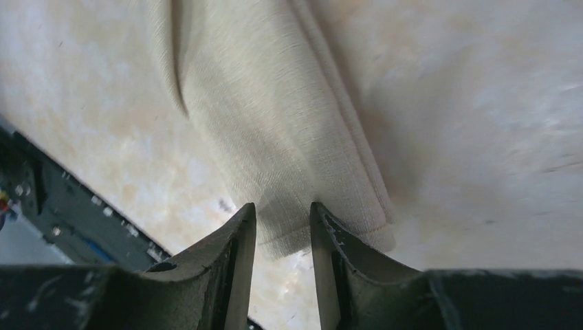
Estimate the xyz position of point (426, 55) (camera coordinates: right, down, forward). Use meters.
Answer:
(0.051, -0.042, 0.112)

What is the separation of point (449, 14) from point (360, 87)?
41 millimetres

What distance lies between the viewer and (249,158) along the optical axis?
0.163m

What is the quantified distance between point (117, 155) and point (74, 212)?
0.115 m

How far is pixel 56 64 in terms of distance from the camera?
0.229 metres

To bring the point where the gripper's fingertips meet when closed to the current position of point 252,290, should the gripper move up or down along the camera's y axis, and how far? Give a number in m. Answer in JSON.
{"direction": "down", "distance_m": 0.066}

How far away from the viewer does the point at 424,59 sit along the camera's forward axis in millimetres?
113

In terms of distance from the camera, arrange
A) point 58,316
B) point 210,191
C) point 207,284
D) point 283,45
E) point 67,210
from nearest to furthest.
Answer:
point 58,316
point 207,284
point 283,45
point 210,191
point 67,210

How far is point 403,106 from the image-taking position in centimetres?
12.2

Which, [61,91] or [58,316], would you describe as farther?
[61,91]

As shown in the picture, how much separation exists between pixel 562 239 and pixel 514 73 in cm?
6.5

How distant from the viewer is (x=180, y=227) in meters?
0.222

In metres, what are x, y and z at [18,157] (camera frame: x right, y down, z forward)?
(-0.276, -0.010, 0.296)

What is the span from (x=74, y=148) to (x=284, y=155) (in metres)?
0.216

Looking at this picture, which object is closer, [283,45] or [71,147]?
[283,45]

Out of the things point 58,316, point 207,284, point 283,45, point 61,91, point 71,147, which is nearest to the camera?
point 58,316

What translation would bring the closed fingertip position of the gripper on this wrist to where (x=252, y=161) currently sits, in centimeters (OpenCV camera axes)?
(-1.7, -2.4, 1.3)

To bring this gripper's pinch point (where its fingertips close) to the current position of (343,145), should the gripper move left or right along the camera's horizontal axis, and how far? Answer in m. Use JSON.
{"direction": "right", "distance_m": 0.027}

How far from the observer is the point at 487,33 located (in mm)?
101

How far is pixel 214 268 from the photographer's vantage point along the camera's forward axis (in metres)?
0.071

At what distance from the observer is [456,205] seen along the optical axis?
12.5 centimetres

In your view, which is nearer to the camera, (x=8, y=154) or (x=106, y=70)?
(x=106, y=70)

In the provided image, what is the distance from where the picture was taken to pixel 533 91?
10.1 centimetres

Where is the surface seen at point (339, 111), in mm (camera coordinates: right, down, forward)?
(21, -25, 132)

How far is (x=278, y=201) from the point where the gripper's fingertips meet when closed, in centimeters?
1.1

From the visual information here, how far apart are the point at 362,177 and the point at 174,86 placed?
0.387 ft

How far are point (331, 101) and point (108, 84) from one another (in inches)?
6.57
